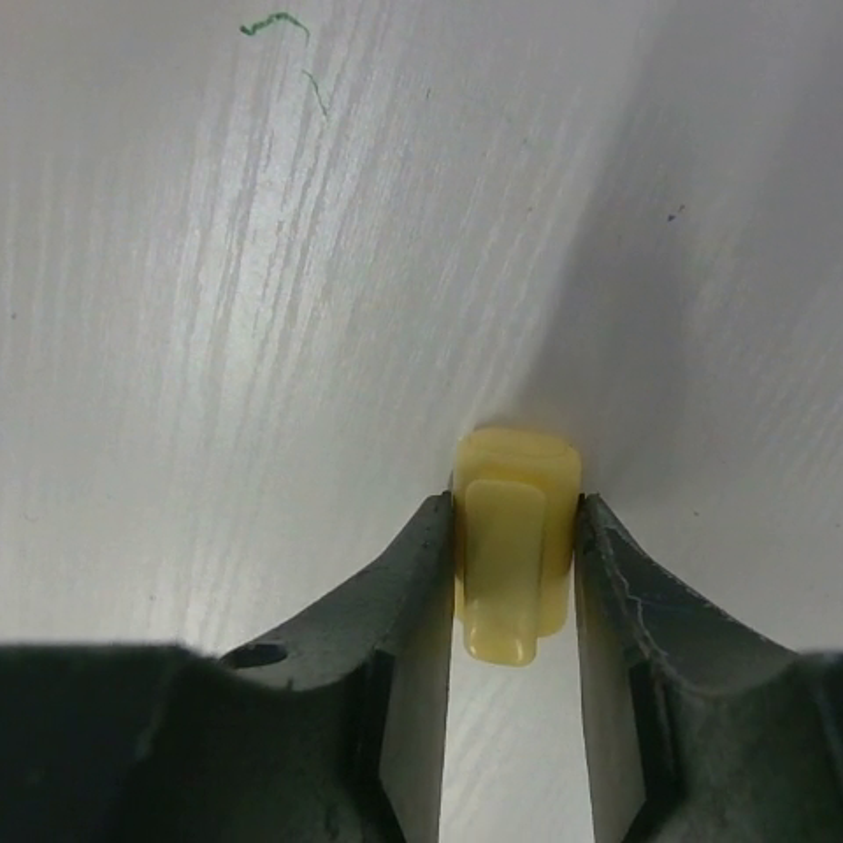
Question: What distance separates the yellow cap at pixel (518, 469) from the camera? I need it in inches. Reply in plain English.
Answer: Close to 5.3 inches.

